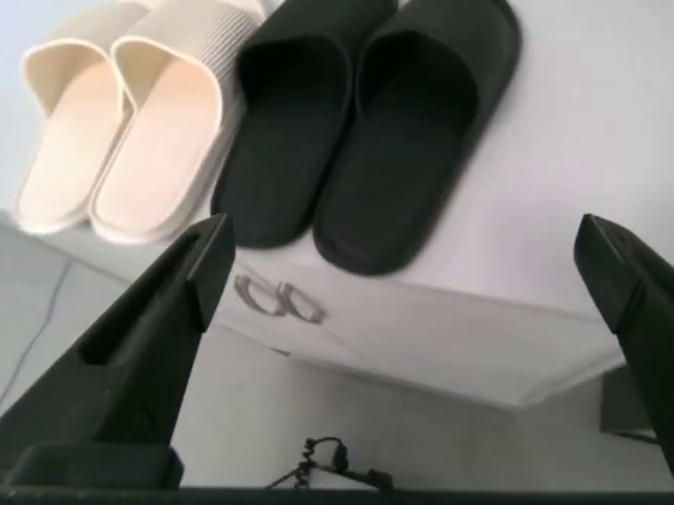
<question>is the spot at (x=181, y=216) further away than 9 inches from cam
Return JSON.</question>
<answer>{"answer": true}</answer>
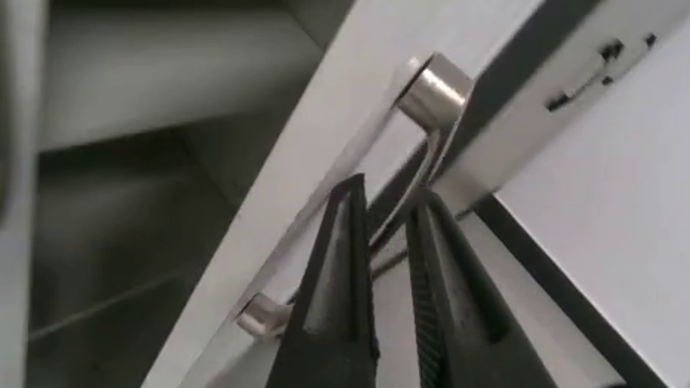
<question>is the spot at (x=613, y=135) further away than 90 inches from cam
Return JSON.</question>
<answer>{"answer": false}</answer>
